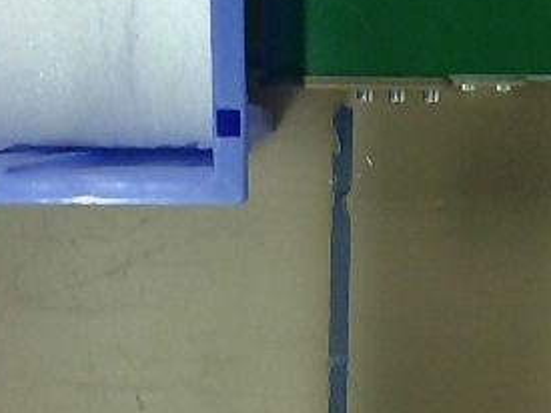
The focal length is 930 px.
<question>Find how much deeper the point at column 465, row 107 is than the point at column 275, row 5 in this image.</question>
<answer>7.1 cm</answer>
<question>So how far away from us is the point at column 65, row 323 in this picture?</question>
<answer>48.9 cm</answer>
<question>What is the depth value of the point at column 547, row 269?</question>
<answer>47.2 cm</answer>
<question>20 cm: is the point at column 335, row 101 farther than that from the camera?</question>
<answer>Yes</answer>
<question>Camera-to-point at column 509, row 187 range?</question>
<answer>47.0 cm</answer>
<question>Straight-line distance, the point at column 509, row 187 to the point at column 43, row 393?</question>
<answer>26.7 cm</answer>
